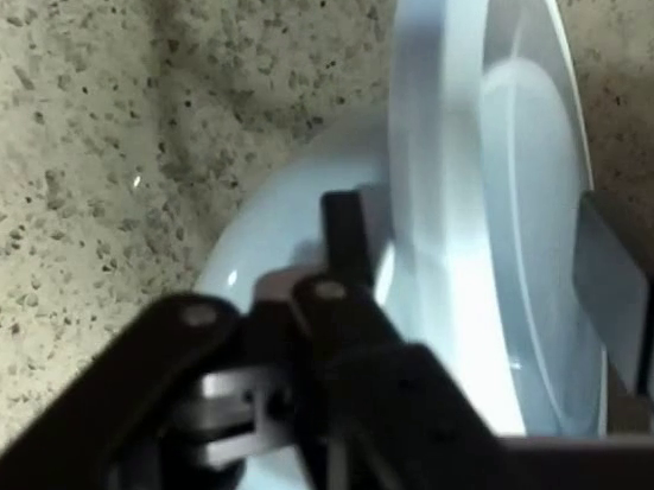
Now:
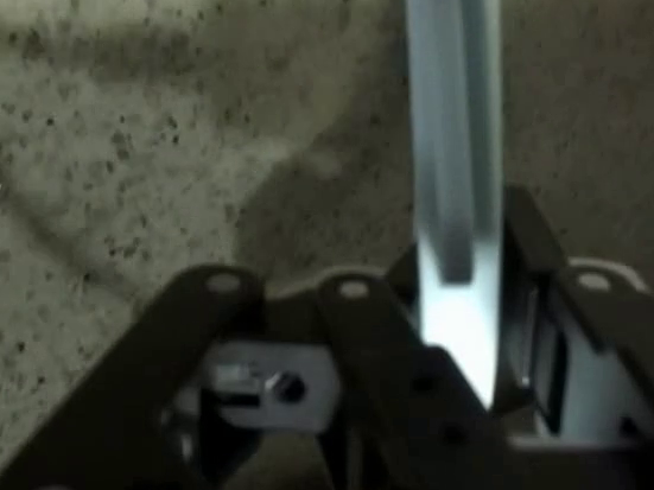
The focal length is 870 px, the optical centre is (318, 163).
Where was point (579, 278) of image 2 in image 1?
on the gripper
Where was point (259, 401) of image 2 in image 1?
on the gripper
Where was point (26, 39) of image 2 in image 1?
out of view
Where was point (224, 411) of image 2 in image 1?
on the gripper
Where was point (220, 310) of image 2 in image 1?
on the gripper
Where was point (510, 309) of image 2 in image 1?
on the gripper
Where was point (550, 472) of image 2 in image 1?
on the gripper
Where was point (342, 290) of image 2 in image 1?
on the gripper
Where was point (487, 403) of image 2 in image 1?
on the gripper
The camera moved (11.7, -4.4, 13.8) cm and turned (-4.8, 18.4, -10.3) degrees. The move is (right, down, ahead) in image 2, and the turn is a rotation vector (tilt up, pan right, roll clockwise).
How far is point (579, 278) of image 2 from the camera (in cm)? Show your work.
Same point in image 1: it moves with the camera, so can't triangulate
Estimated depth: about 13.0 cm
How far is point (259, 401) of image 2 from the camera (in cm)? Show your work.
Same point in image 1: it moves with the camera, so can't triangulate
Estimated depth: about 10.4 cm
